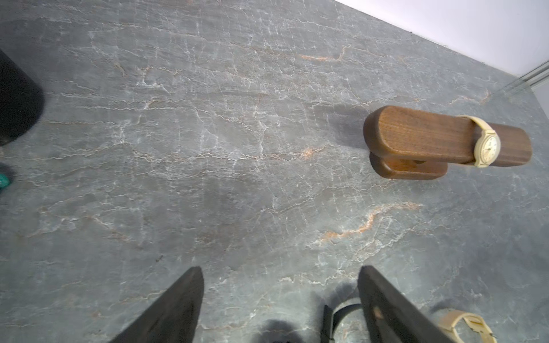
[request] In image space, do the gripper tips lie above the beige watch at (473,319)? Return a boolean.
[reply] True.
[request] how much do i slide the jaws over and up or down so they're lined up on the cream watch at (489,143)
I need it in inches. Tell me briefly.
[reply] 9.4 inches to the right and 0.6 inches up.
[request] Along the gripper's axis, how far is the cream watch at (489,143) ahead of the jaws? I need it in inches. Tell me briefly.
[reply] Estimated 5.6 inches.
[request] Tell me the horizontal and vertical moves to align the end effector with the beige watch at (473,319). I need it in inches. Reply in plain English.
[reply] 9.1 inches to the right and 6.3 inches down, then it's aligned.
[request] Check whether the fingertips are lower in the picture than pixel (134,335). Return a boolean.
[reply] False.
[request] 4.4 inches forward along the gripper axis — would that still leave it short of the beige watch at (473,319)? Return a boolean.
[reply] false
